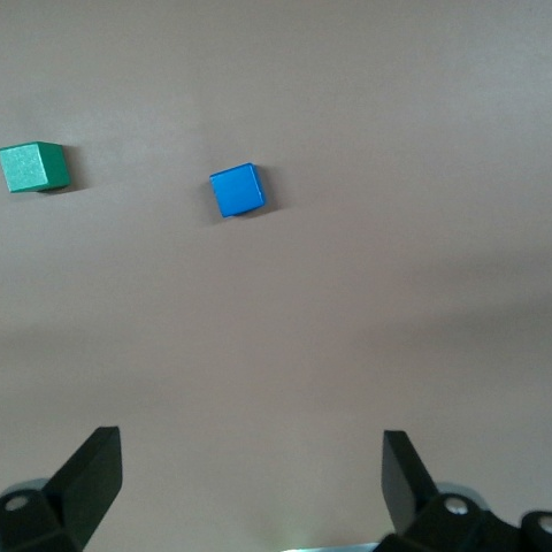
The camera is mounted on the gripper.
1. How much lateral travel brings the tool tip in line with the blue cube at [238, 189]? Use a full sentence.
In the left-right direction, the blue cube at [238, 189] is displaced from the claw by 0.038 meters left.
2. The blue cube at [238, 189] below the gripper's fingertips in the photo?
Nope.
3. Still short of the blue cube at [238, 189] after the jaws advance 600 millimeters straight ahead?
nope
